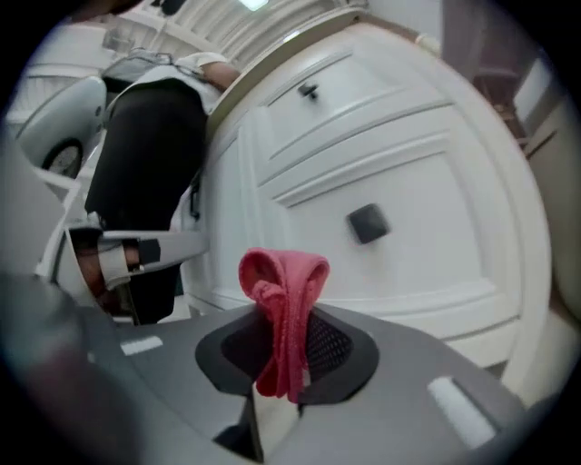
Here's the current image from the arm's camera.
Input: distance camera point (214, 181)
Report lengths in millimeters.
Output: 325 mm.
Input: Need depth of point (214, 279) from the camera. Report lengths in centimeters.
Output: 31 cm.
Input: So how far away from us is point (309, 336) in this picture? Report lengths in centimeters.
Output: 9 cm.
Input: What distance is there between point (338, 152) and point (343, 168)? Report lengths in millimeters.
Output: 23 mm.
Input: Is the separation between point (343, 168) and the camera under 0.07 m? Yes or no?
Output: No.
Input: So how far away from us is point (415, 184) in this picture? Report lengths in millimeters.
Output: 96 mm.
